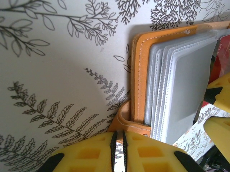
**From where this photo was taken, how far away is the fanned grey sleeves at pixel column 187, row 86, in centimetres? Leave out the unit.**
9.5

**From where this photo was taken, how far away is the spot at column 219, row 78, in centimetres? Leave out the unit.**
14.3

**From where this photo was taken, how far away is the spot at column 18, row 60, in centimetres? Leave out the unit.**
4.8

**From where this photo was taken, how far away is the spot at column 186, row 30, in centimetres? Leave out the unit.**
8.9

**From where this photo was taken, how far away is the spot at column 212, row 9, in centimetres? Leave out the unit.**
10.7

**From where this photo was taken, how far away is the spot at column 178, row 102, in centimetres? Leave out the unit.**
9.5

**How far away does the spot at column 175, row 80 sit from the point where this was shot, in centimetres? Leave out the unit.**
8.3

**Depth of the spot at column 62, row 166 from the viewer, in centimetres? Leave out the unit.**
5.6

